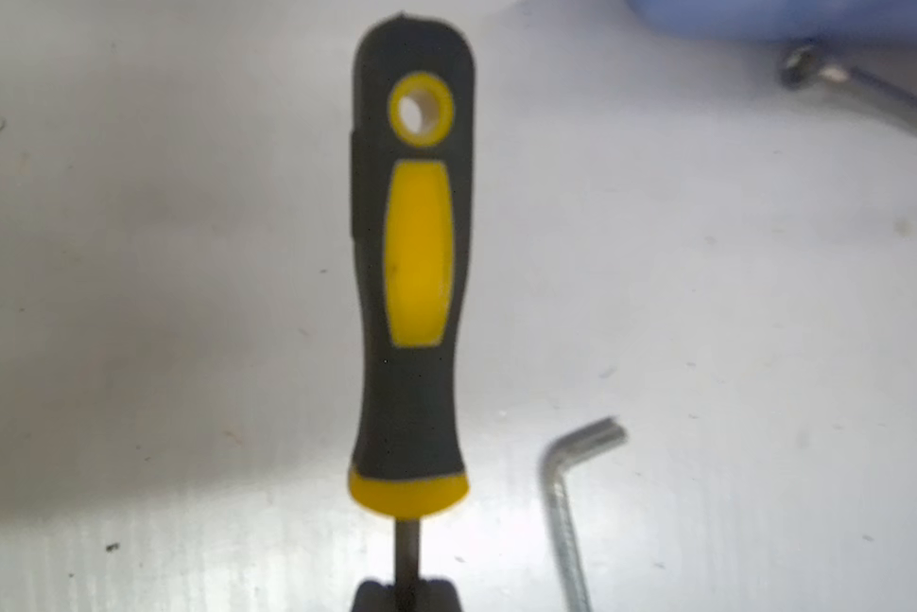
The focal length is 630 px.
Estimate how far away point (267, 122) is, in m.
0.155
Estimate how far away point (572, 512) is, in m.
0.177
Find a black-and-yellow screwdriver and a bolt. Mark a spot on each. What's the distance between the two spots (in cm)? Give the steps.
Black-and-yellow screwdriver: pixel (411, 76), depth ≈ 9.2 cm
Bolt: pixel (808, 67), depth ≈ 18.8 cm
Difference across the image ≈ 12.2 cm
Depth difference = 18.8 - 9.2 = 9.6 cm
Total distance = sqrt(difference across the image^2 + depth difference^2) = sqrt(12.2^2 + 9.6^2) = 15.5 cm
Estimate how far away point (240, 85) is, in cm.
15.3
